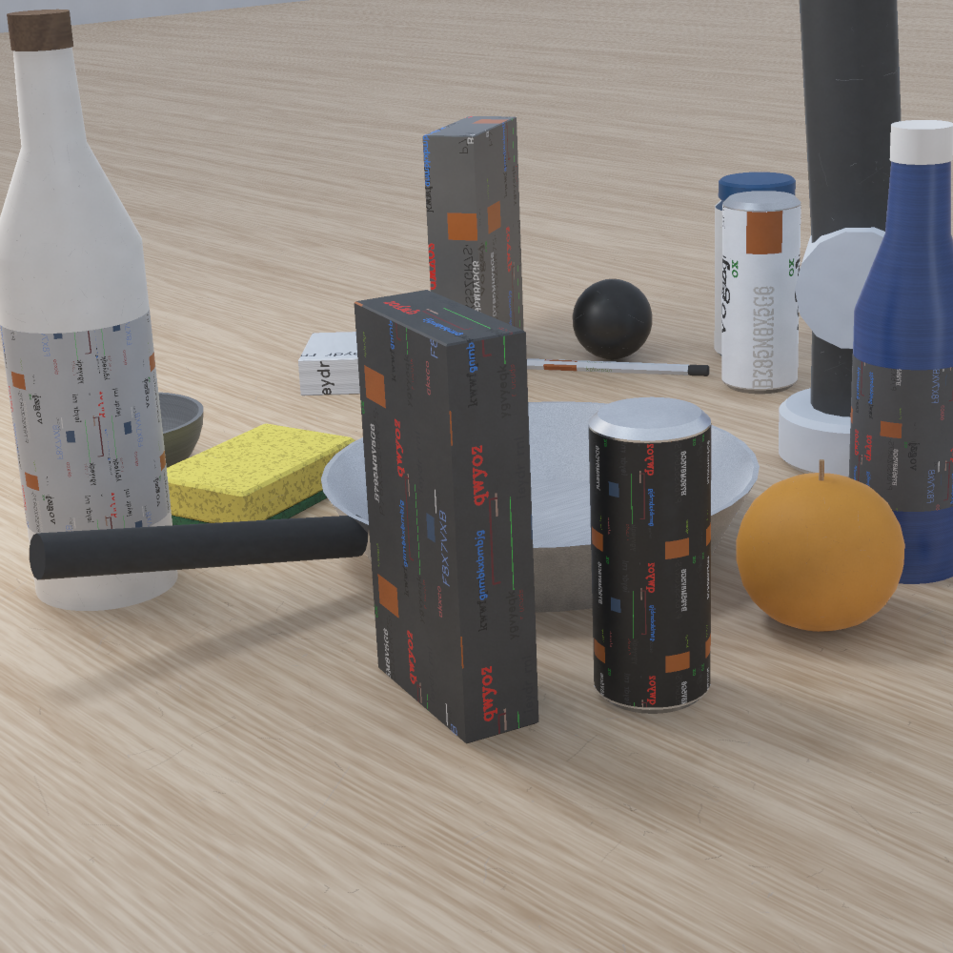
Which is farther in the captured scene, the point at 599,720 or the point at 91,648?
the point at 91,648

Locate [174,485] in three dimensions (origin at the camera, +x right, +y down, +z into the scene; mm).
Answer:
(-175, 5, 1026)

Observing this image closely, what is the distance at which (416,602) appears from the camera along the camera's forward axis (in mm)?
787

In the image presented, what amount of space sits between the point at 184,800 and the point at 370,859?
9.5 centimetres

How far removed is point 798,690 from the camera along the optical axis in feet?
2.642

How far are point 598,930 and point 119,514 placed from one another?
0.386 metres

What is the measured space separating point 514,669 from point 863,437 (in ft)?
0.812

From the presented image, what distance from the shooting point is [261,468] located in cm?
104.0

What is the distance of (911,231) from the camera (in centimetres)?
86.7

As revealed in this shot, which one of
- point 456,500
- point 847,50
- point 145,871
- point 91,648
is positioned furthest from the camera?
point 847,50

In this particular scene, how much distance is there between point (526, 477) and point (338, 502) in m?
0.234

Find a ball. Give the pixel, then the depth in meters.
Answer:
(612,318), 1.296 meters

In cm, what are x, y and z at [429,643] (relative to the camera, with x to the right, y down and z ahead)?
(-2.1, 7.4, 78.4)

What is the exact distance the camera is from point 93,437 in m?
0.894

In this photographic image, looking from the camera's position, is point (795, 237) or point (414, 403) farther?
point (795, 237)

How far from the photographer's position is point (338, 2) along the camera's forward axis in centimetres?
462.3

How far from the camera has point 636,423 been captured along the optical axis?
2.467 feet

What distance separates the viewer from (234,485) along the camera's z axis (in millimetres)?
1013
